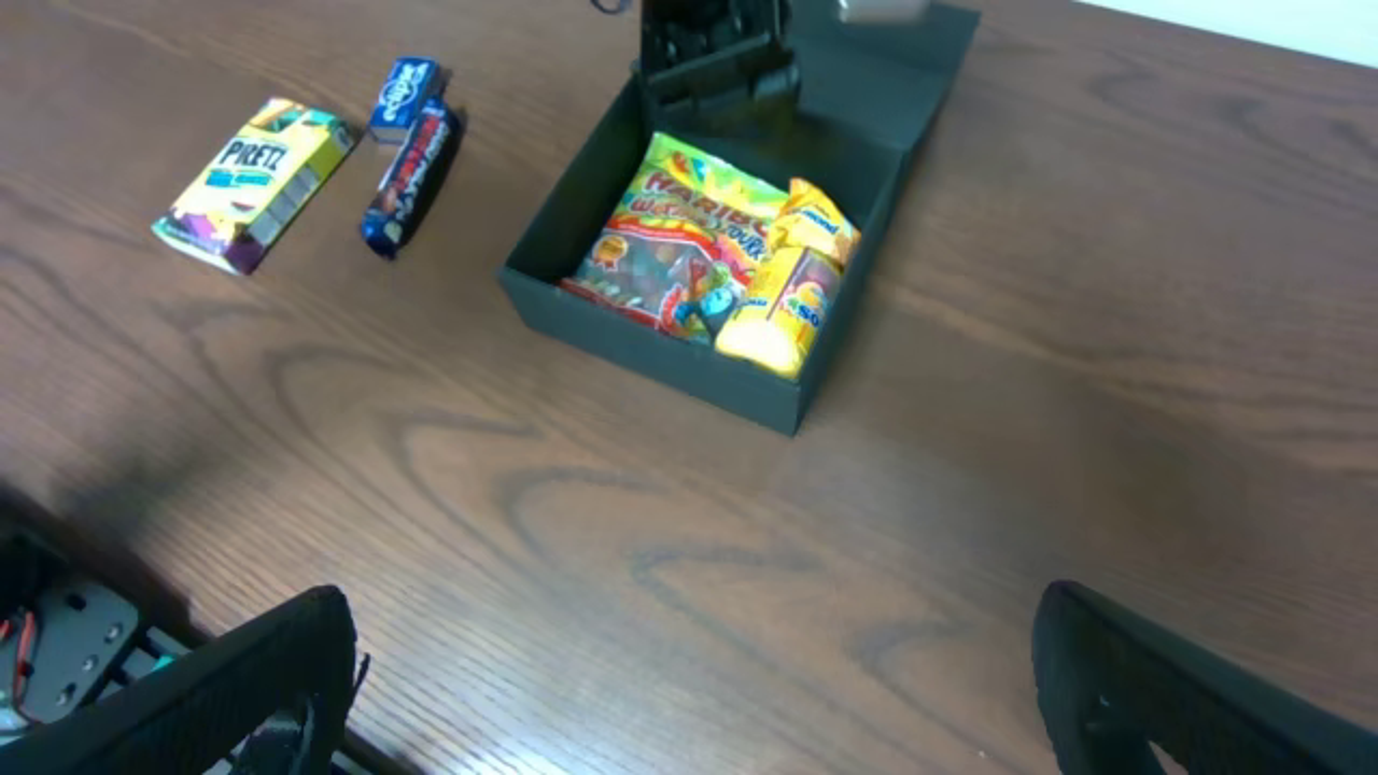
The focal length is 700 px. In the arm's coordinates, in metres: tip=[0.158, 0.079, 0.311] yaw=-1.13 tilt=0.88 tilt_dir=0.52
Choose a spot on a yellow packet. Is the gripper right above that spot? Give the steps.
Yellow packet: at (767, 334)
Spot straight below the gripper: (739, 703)
Offset right in the picture ≈ 0.024 m
Offset up in the picture ≈ 0.196 m
Picture right, in the arm's axes = (cos(yaw), sin(yaw)) = (cos(-1.13), sin(-1.13)) = (0.427, -0.904)
Picture up, in the arm's axes = (-sin(yaw), cos(yaw)) = (0.904, 0.427)
Move = offset right · picture right + offset up · picture up = 0.024 · (0.427, -0.904) + 0.196 · (0.904, 0.427) = (0.187, 0.062) m
Target = tip + move = (0.158, 0.079) + (0.187, 0.062) = (0.345, 0.141) m
Length of the move = √(0.187² + 0.062²) = 0.197 m
Lined up (within 0.02 m)? 0.197 ≥ 0.02, so no
